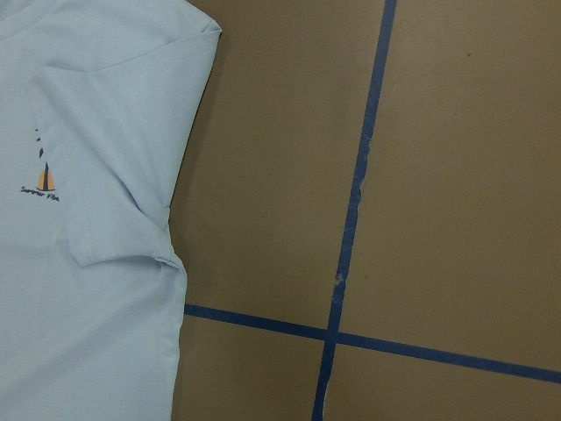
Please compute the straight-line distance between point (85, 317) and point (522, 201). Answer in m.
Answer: Roughly 0.401 metres.
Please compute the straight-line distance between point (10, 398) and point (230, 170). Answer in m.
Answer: Roughly 0.290 metres.
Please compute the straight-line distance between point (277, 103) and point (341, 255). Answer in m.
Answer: Roughly 0.148 metres.
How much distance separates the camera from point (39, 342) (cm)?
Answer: Roughly 36.8 centimetres.
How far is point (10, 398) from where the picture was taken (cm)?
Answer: Roughly 36.7 centimetres.
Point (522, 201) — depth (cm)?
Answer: Roughly 35.1 centimetres.
